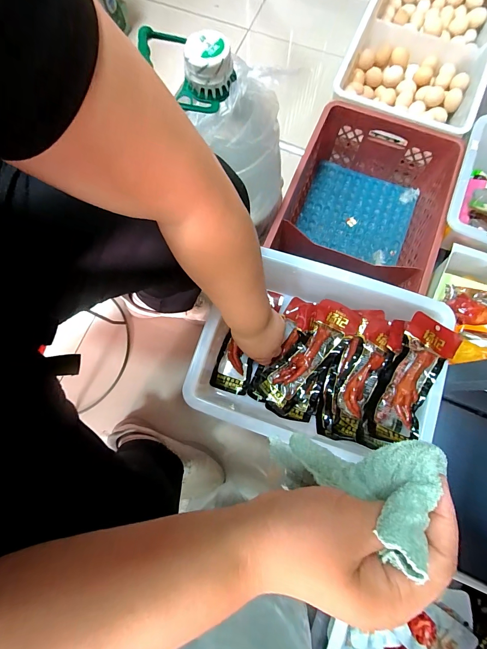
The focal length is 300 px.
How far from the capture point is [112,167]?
0.189 m

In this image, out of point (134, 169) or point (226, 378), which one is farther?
point (226, 378)

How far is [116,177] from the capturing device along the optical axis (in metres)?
0.195

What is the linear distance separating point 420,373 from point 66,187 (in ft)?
1.588

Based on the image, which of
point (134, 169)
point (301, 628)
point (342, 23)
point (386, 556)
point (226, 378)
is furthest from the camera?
point (342, 23)

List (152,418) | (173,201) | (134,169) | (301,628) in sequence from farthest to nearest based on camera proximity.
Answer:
1. (152,418)
2. (301,628)
3. (173,201)
4. (134,169)

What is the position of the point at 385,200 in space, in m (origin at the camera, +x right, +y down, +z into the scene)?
(0.393, -0.342, 0.837)

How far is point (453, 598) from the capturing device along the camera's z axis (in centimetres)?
51.3

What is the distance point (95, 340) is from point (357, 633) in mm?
830

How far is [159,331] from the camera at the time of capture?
791 mm

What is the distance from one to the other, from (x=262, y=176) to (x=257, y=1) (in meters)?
1.047

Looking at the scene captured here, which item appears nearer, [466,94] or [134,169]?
[134,169]

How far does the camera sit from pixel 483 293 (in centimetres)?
56.2

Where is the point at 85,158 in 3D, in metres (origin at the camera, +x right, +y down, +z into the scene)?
(-0.093, -0.098, 0.179)

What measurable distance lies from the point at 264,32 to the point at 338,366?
1192mm

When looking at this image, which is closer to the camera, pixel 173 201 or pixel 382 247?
pixel 173 201

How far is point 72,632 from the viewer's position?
0.556ft

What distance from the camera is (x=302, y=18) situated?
105.8 cm

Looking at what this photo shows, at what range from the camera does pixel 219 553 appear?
177 mm

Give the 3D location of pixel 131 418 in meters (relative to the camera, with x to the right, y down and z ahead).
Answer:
(-0.267, 0.225, 0.724)

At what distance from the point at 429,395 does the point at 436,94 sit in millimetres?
844

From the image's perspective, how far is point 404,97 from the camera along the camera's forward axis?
33.05 inches

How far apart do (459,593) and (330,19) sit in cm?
160.4
